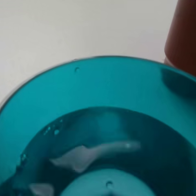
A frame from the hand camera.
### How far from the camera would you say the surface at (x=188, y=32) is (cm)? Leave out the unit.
18.8

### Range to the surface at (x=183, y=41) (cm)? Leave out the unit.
19.6

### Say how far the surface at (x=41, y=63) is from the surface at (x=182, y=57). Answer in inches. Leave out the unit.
5.2

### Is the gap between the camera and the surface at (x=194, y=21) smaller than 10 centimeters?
No.

